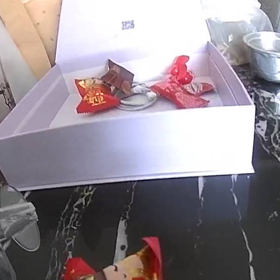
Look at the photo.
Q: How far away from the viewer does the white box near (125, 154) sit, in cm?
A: It's roughly 22.7 cm from the lens.
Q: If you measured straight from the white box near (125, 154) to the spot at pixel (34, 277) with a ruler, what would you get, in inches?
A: I get 4.5 in.
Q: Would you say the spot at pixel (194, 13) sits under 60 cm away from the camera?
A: yes
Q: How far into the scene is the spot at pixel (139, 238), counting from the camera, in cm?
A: It's 18.7 cm away.
